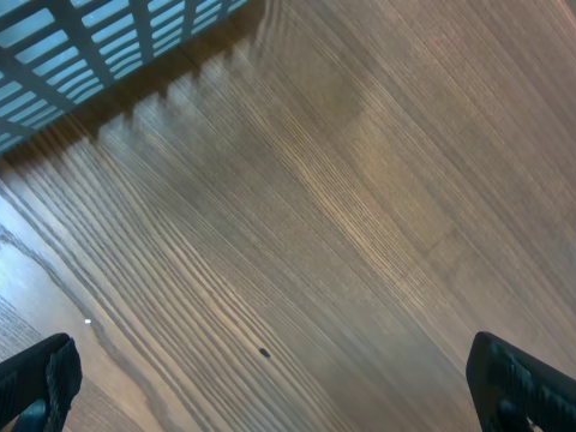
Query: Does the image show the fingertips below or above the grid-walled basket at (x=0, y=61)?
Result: Below.
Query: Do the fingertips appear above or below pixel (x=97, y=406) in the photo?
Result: Above.
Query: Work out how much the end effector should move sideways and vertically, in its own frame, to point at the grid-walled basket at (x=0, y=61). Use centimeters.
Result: 12.7 centimeters to the left; 5.8 centimeters up.
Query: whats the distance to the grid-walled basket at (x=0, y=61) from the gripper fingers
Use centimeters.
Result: 18.6 centimeters.
